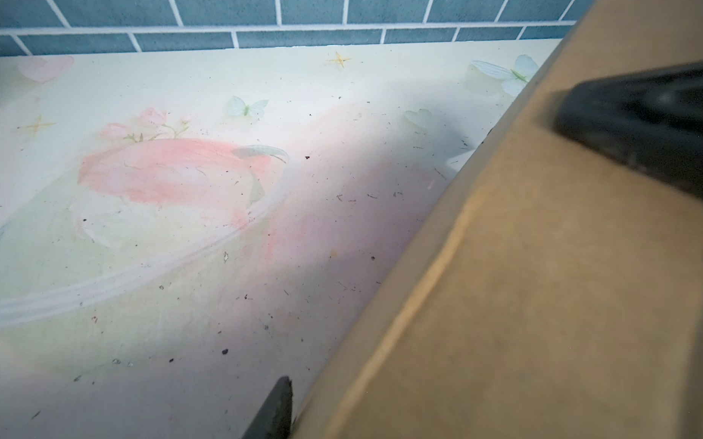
1. Depth estimate for the spot at pixel (259,162), please. In cm, please.
25
2. What depth does the camera see the spot at pixel (104,229) at in cm?
20
3. quick q: the spot at pixel (130,31) farther from cam than the spot at pixel (102,374)? Return a boolean.
true
4. Give me the depth of the spot at pixel (540,133). In cm, please.
7
5. Please tell me the depth of the spot at pixel (599,98) as seen from the camera. In cm, please.
8
